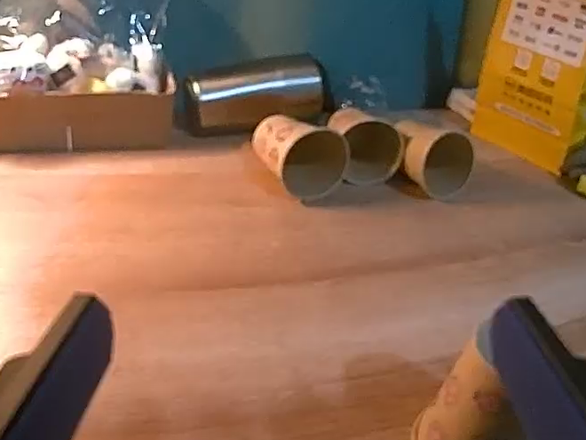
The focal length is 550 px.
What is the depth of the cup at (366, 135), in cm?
59.3
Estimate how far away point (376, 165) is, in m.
0.583
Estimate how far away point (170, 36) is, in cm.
65.8
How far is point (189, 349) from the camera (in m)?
0.327
